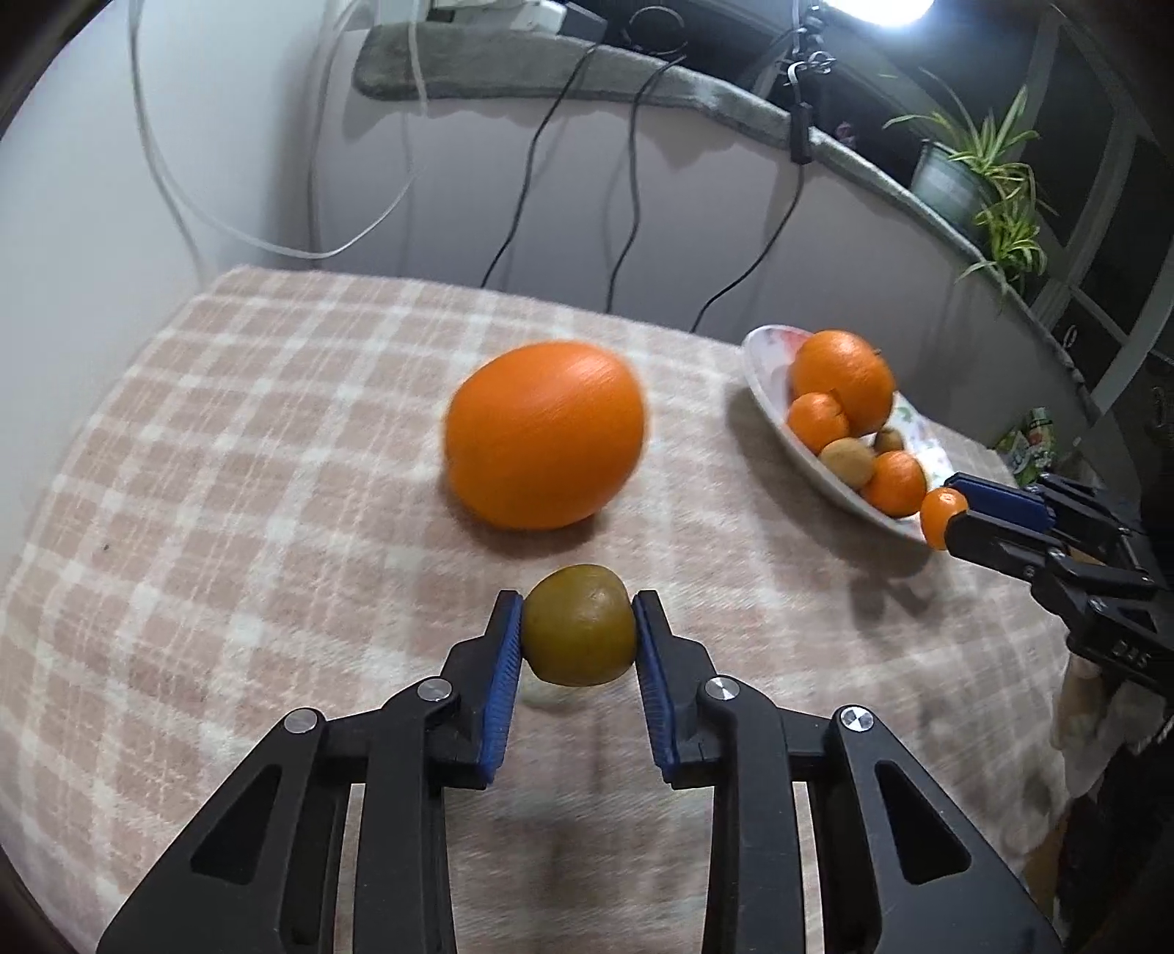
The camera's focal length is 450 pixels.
From the image, the width of the large orange at [544, 432] is estimated at 6.6 centimeters.
The green fruit at [577, 617] lies at a distance from the white flowered plate at [768, 349] of about 23.0 centimeters.
The green fruit at [577, 617] is roughly 2.8 centimeters across.
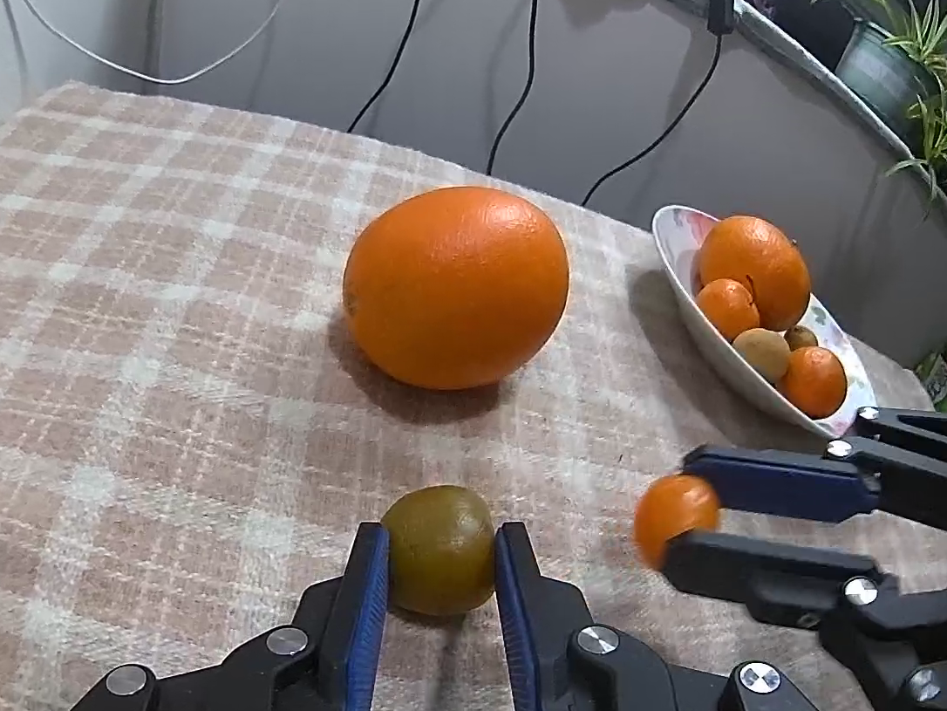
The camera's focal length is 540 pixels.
The white flowered plate at [677, 229] lies at a distance from the green fruit at [440, 528] of about 24.8 centimeters.
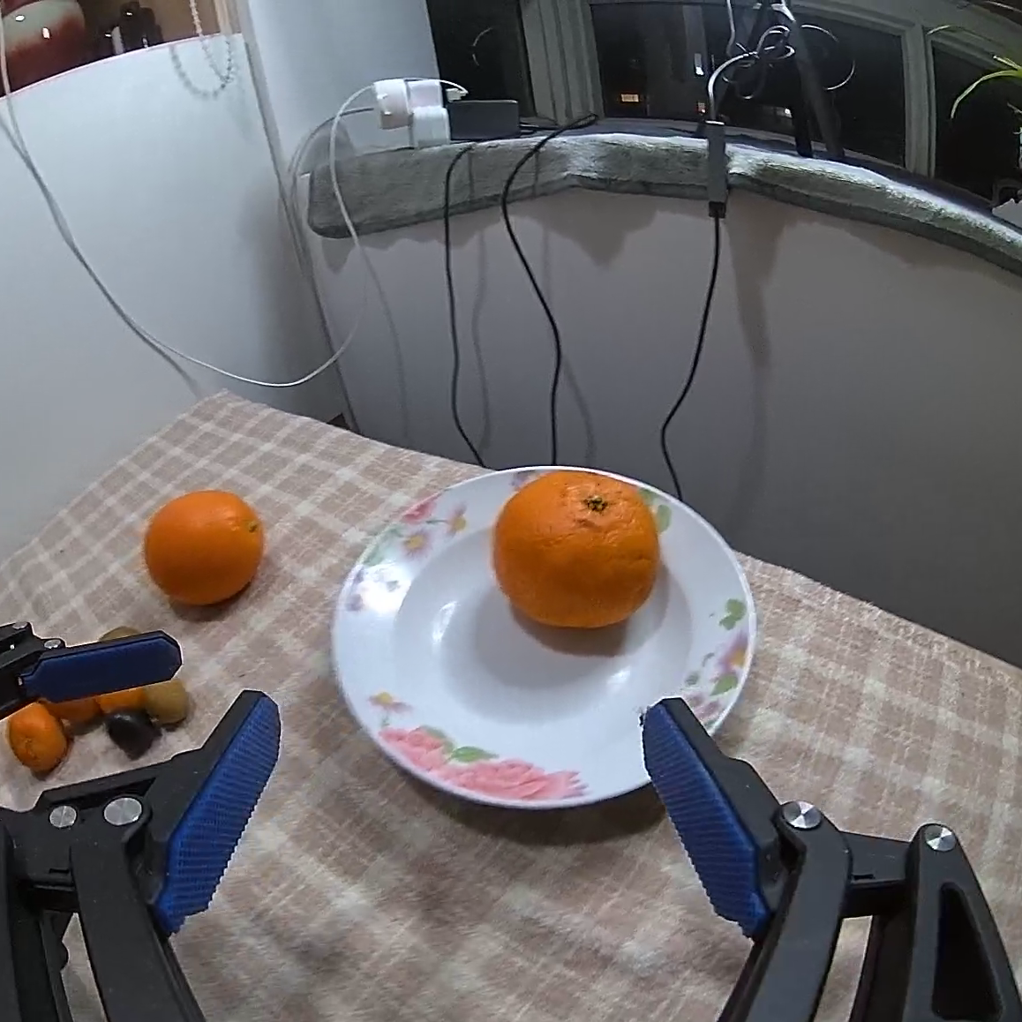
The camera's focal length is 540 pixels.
The large orange at [574, 539] lies at a distance from the floral white plate at [509, 710] of about 7.5 centimeters.
